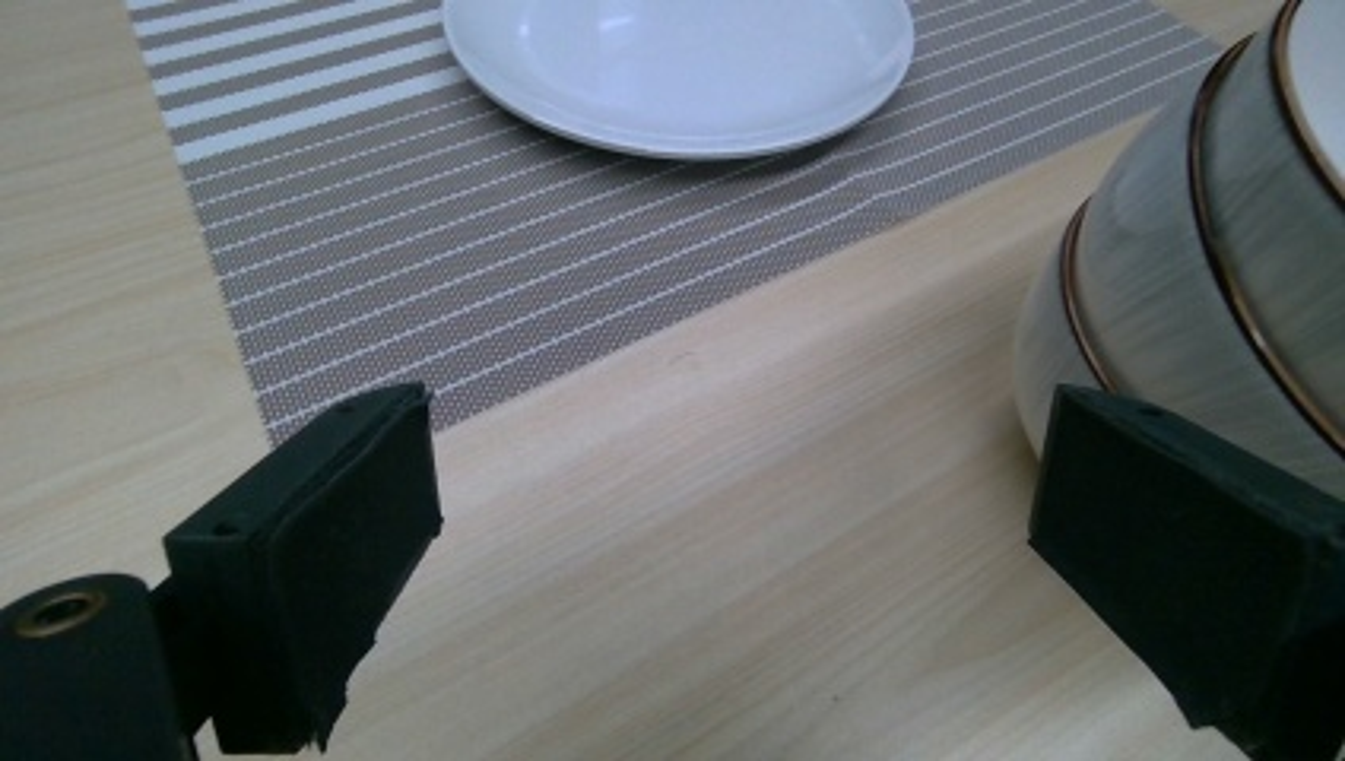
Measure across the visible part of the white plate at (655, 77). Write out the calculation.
True size ≈ 17.0 cm
Edge pixels: (471, 79), (902, 79)
Apparent size = 902 - 471 = 431 px
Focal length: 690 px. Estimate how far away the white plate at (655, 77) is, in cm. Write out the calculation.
Distance from the camera = focal length × true size / apparent size = 690 × 17.0 / 431 = 27.2 cm
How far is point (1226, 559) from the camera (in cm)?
6.7
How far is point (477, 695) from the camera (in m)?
0.166
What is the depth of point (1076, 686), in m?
0.174
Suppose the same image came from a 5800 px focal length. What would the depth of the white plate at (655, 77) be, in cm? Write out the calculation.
Distance from the camera = focal length × true size / apparent size = 5800 × 17.0 / 431 = 228.8 cm
